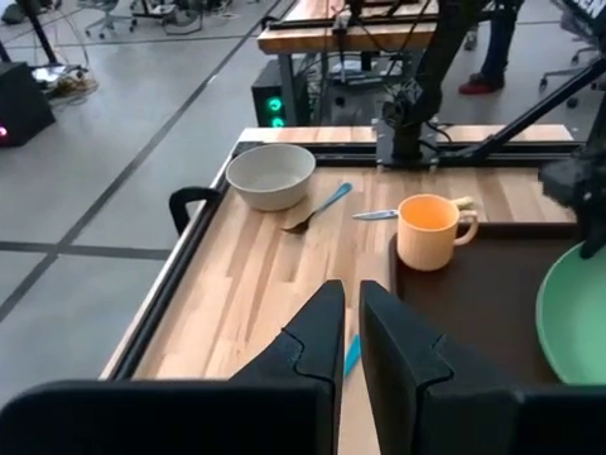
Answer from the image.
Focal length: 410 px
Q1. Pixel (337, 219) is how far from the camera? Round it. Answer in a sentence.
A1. From the viewpoint of this photo, pixel (337, 219) is 0.7 meters away.

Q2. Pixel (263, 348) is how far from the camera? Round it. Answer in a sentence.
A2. From the viewpoint of this photo, pixel (263, 348) is 0.6 meters away.

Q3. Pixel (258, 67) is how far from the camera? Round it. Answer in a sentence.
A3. From the viewpoint of this photo, pixel (258, 67) is 3.9 meters away.

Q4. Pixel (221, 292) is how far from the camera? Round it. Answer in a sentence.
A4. From the viewpoint of this photo, pixel (221, 292) is 0.6 meters away.

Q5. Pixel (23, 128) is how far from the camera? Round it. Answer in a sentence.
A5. From the viewpoint of this photo, pixel (23, 128) is 3.2 meters away.

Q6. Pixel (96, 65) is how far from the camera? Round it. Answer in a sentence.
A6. From the viewpoint of this photo, pixel (96, 65) is 4.4 meters away.

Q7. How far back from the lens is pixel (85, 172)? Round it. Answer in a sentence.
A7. Pixel (85, 172) lies at roughly 2.8 meters from the camera.

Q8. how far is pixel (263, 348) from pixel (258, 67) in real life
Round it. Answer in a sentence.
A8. As the crow flies, pixel (258, 67) to pixel (263, 348) is 3.8 meters.

